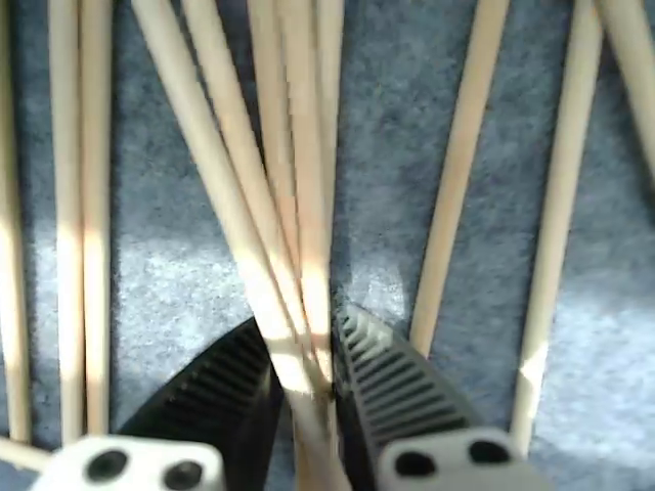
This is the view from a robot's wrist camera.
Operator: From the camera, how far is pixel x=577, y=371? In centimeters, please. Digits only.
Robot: 13.0
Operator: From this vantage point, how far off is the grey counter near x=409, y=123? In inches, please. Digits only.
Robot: 4.4
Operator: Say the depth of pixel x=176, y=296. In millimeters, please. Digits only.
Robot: 132
